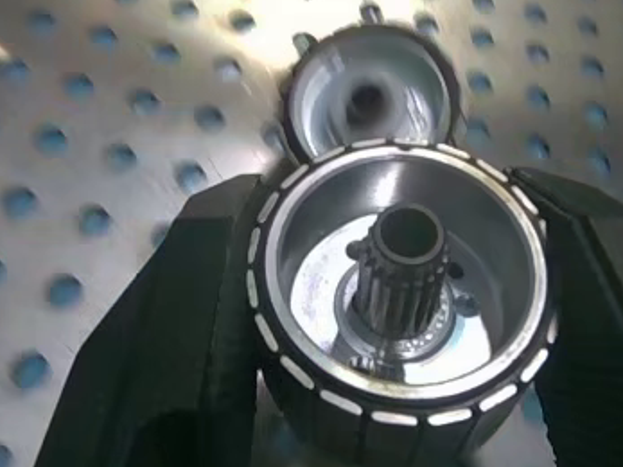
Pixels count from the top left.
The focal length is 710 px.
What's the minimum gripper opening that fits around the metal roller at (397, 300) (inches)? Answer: Roughly 1.4 inches.
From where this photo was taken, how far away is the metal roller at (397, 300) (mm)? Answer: About 83 millimeters.
